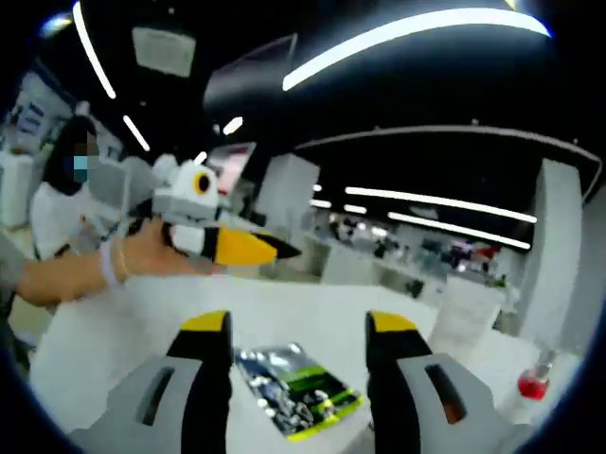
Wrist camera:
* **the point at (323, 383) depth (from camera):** 21cm.
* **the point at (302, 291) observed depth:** 59cm.
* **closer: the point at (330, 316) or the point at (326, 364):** The point at (326, 364).
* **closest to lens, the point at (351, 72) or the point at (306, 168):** The point at (351, 72).
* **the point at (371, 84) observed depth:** 204cm.
